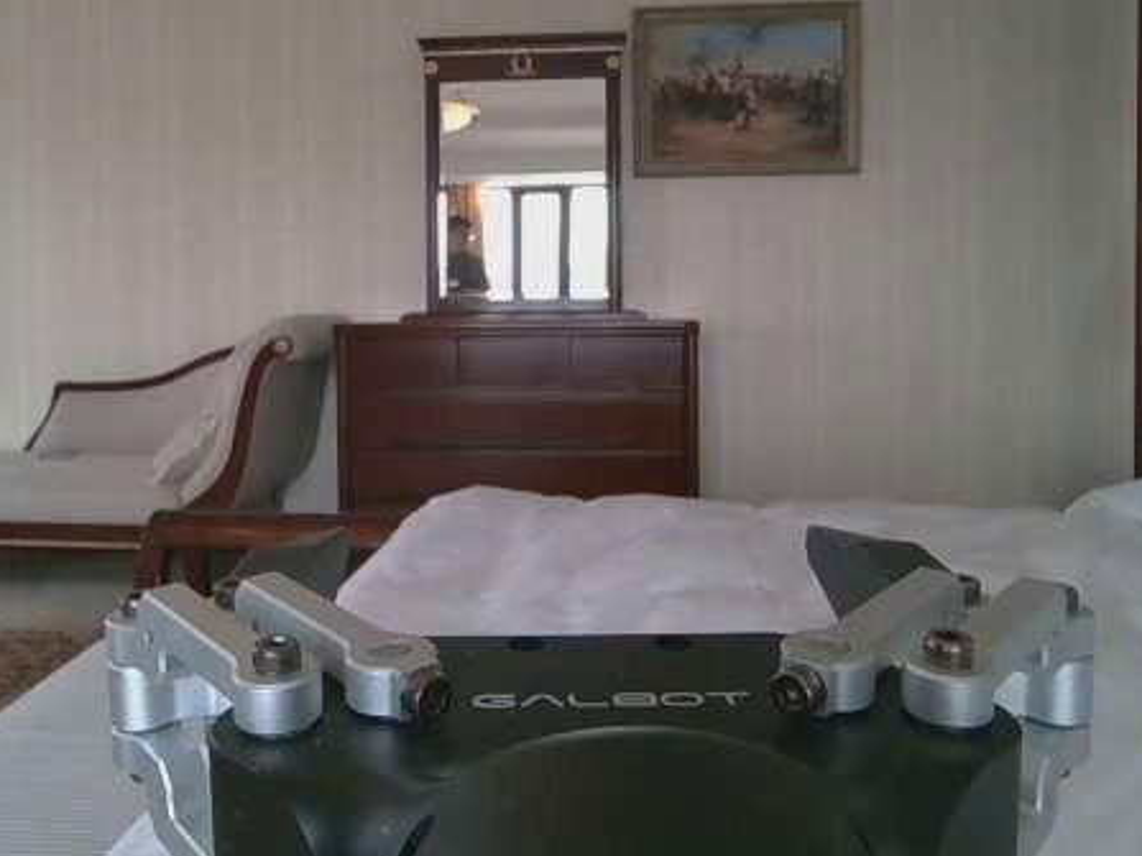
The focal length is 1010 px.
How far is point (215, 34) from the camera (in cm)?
369.8
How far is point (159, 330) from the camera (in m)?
3.735
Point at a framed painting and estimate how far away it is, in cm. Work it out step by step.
Position in the image: (744, 88)
Edge pixels: (632, 91), (859, 87)
Apparent span = √((859 − 632)² + (91 − 87)²) = 227 px
True span ≈ 79.7 cm
Depth = focal length × true span ÷ apparent span = 1010 × 79.7 ÷ 227 = 354.6 cm
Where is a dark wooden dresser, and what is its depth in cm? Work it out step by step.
Position in the image: (553, 405)
Edge pixels: (340, 415), (695, 410)
Apparent span = √((695 − 340)² + (415 − 410)²) = 355 px
True span ≈ 112.0 cm
Depth = focal length × true span ÷ apparent span = 1010 × 112.0 ÷ 355 = 318.6 cm
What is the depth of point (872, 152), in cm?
354.3
